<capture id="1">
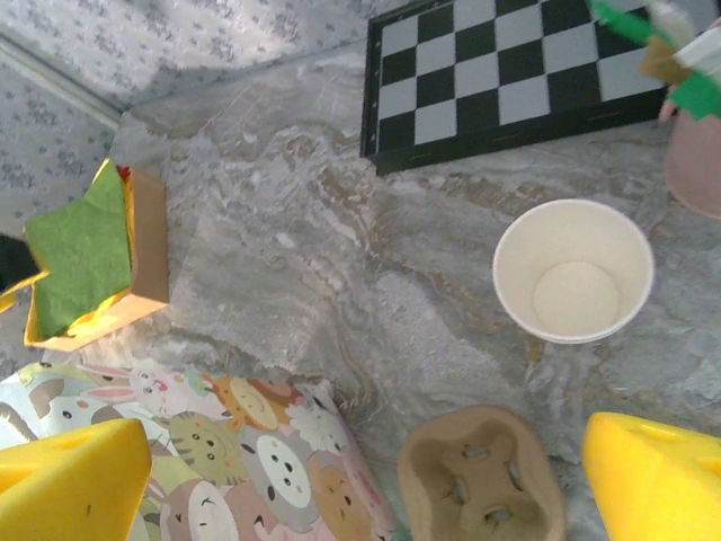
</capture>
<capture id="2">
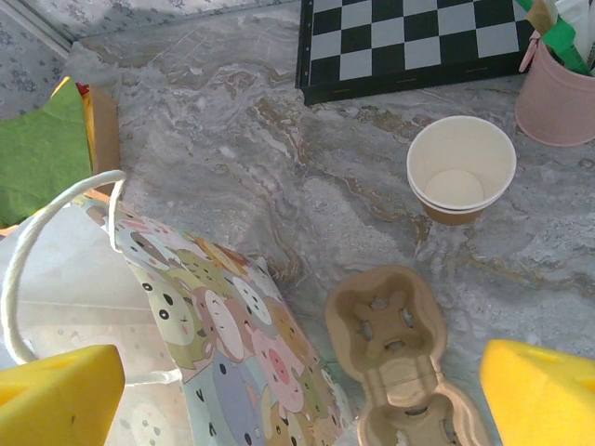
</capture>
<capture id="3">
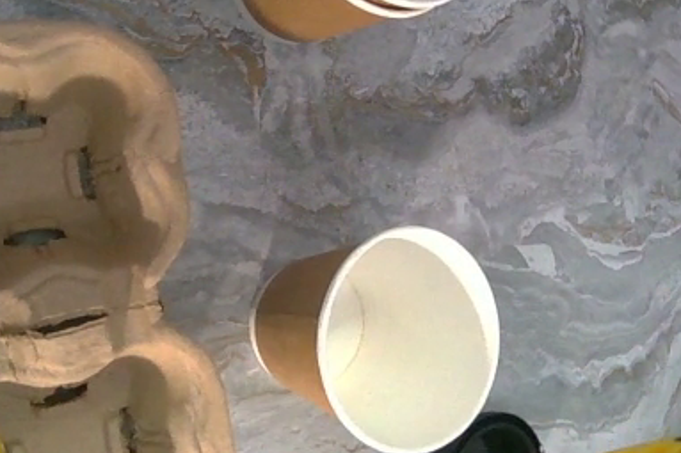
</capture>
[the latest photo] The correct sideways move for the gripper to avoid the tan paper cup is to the left.
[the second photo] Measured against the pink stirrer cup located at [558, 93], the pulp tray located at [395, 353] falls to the left in the image.
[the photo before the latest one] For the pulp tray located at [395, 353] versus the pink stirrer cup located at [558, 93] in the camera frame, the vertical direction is down.
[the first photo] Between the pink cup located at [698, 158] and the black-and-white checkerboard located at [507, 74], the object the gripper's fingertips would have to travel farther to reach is the black-and-white checkerboard.
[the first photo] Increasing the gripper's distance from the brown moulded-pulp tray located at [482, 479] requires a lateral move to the left.
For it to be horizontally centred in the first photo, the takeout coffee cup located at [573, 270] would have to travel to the left.
